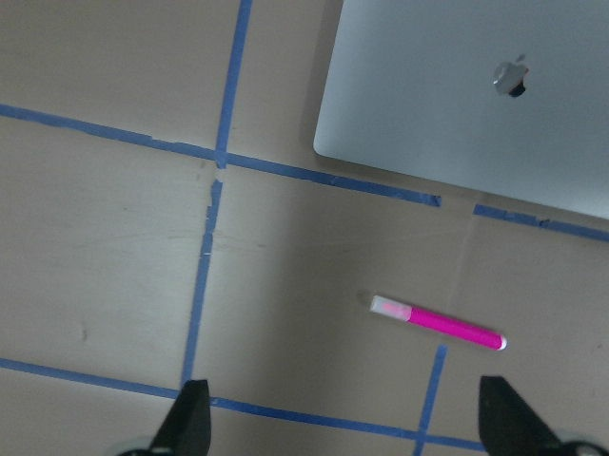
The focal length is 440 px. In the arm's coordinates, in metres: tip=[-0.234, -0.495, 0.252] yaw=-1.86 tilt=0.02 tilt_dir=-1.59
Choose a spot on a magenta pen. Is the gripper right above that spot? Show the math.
Magenta pen: pixel (394, 309)
Spot straight below the gripper: (316, 261)
Offset right in the picture ≈ 0.073 m
Offset up in the picture ≈ -0.047 m
Picture right, in the arm's axes = (cos(yaw), sin(yaw)) = (cos(-1.86), sin(-1.86)) = (-0.285, -0.958)
Picture up, in the arm's axes = (-sin(yaw), cos(yaw)) = (0.958, -0.285)
Move = offset right × picture right + offset up × picture up = 0.073 × (-0.285, -0.958) + (-0.047) × (0.958, -0.285) = (-0.066, -0.057) m
Goal = tip + move = (-0.234, -0.495) + (-0.066, -0.057) = (-0.300, -0.552) m
Length of the move = √((-0.066)² + (-0.057)²) = 0.087 m
Lined up (within 0.02 m)? 0.087 ≥ 0.02, so no
